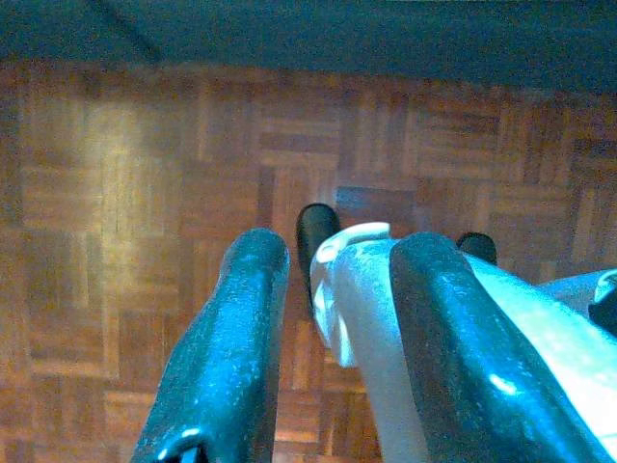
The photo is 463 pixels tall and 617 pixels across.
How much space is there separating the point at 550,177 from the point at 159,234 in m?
0.66

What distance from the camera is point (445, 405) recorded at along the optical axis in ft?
0.22

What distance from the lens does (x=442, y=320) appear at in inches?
2.62

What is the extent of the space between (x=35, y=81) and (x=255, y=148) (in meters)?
0.36

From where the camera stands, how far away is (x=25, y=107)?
59.6cm

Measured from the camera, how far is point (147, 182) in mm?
616

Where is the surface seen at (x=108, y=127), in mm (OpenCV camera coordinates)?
(-329, -165, 603)

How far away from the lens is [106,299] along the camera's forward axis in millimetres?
641

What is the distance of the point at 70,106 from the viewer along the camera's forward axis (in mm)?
597

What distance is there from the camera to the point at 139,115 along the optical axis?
60.1cm

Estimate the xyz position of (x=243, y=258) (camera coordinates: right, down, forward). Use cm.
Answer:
(-1.5, 0.6, 7.9)

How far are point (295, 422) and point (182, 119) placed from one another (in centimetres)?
55.2

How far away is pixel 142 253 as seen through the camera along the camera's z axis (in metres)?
0.63

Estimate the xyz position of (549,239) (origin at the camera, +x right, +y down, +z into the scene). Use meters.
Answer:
(0.396, 0.014, 0.649)

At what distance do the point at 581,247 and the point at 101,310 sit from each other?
2.705ft

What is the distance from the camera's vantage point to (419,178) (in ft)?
2.07

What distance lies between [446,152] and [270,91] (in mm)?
300

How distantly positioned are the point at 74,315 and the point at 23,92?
0.37 m
